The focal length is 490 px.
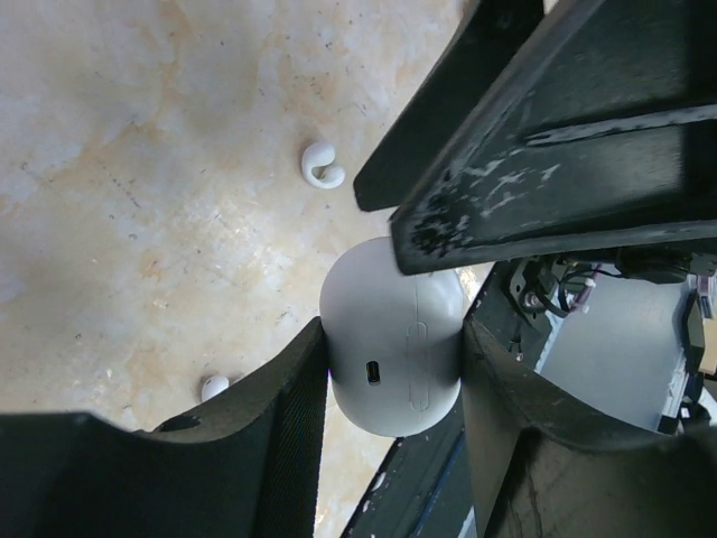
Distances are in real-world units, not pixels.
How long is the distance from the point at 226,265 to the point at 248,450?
0.650ft

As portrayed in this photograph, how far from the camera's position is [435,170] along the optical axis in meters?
0.096

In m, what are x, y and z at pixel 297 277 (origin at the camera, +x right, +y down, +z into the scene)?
(-0.035, 0.005, 0.282)

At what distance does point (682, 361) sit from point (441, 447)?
2.099ft

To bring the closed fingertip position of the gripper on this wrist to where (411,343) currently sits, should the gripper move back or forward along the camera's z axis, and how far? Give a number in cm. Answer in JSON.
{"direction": "back", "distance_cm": 2.4}

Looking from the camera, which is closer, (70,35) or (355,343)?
(355,343)

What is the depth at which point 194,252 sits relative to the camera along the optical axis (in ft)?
0.797

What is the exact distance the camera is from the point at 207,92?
240 millimetres

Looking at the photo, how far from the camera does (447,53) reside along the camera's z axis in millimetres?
160

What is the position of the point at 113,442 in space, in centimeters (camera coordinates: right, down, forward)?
(-2.0, 1.4, 4.0)

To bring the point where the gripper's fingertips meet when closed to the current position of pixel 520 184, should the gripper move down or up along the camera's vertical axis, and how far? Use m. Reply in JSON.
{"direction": "up", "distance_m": 0.037}

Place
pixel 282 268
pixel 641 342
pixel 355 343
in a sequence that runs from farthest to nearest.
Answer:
pixel 641 342 > pixel 282 268 > pixel 355 343

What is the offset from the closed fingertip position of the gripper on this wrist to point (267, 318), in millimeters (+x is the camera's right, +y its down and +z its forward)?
(-62, 8, 123)

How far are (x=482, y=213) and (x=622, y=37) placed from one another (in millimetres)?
43

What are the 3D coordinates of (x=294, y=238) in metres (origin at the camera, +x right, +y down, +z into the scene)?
(-0.036, -0.017, 0.279)

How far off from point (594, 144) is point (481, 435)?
0.069 m

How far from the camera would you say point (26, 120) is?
0.196 m

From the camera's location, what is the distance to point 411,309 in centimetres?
12.2

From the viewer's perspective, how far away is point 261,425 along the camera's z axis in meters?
0.075

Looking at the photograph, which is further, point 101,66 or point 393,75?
point 393,75

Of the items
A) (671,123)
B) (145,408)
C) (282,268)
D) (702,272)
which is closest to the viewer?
(671,123)

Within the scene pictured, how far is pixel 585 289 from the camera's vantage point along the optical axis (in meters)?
0.512

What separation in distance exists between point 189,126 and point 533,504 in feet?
0.729

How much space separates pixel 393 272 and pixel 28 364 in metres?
0.167

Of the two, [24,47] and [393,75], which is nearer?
[24,47]

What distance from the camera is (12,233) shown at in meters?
0.197

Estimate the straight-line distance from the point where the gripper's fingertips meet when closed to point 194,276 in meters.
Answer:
0.133
